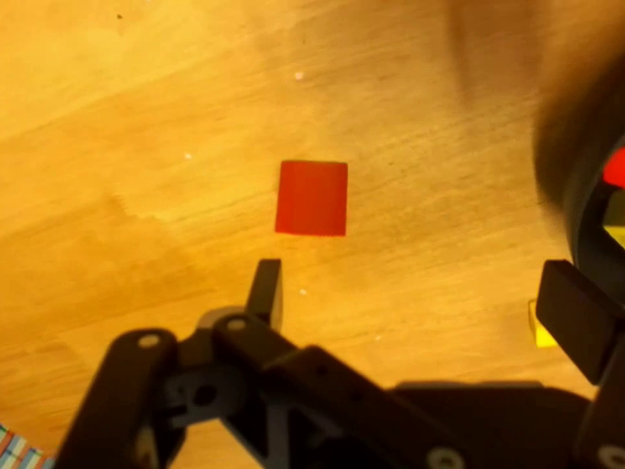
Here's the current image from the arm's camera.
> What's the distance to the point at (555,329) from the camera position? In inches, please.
5.9 in
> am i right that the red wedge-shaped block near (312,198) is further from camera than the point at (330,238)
No
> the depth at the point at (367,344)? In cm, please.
38.7 cm
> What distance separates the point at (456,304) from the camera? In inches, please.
13.9 in
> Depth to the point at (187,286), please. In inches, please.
14.1 in
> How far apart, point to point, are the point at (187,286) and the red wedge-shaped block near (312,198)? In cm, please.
13.7 cm
